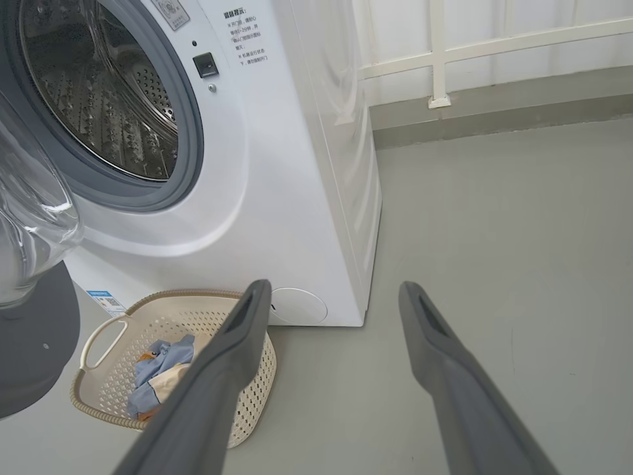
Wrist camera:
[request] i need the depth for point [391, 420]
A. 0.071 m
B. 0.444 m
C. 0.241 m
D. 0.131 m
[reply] B.
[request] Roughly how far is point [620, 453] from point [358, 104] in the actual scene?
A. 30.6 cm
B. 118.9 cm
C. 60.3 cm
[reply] C.
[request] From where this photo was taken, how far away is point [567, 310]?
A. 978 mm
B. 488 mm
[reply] B.
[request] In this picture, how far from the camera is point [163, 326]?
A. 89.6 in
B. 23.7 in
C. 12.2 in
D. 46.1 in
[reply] B.
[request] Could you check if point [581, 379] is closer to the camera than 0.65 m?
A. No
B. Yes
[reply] B.
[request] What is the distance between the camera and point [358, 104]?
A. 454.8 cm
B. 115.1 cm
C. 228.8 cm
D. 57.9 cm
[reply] D.
